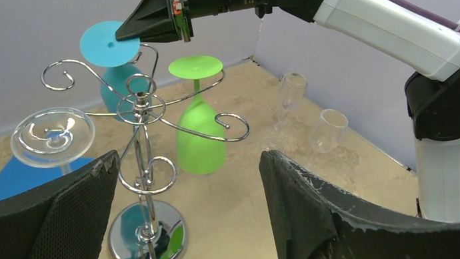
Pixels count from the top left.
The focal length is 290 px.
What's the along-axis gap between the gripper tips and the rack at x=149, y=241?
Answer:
3.4in
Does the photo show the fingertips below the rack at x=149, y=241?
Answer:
no
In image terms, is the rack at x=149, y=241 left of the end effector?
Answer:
yes
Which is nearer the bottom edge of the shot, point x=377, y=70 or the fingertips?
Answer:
the fingertips
